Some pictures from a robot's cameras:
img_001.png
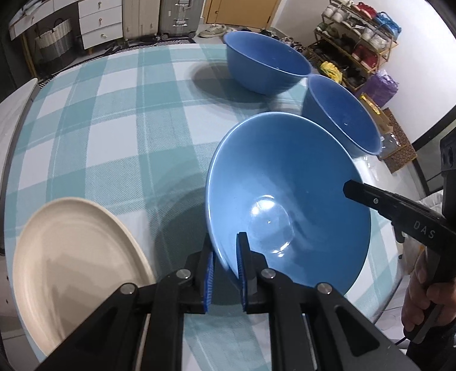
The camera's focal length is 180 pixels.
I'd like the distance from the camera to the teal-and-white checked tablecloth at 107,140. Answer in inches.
~8 inches
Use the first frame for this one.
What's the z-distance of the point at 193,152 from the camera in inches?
~9 inches
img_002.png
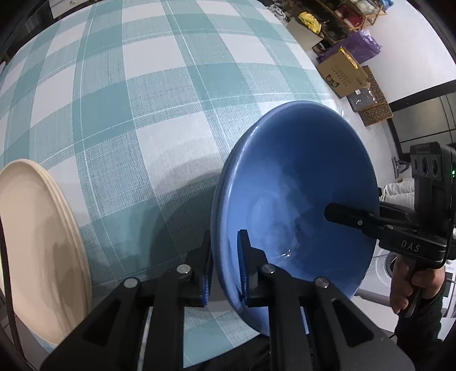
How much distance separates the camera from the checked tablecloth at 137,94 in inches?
~6 inches
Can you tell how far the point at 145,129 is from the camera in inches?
~6 inches
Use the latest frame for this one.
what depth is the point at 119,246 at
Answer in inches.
~6 inches
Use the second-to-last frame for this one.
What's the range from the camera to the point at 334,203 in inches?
~7 inches
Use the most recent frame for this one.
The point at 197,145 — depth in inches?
~7 inches
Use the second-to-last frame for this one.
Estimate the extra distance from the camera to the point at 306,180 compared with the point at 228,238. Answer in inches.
~2 inches
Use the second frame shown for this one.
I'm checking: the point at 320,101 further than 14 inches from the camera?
no
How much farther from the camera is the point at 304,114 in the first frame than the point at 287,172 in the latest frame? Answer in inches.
4 inches
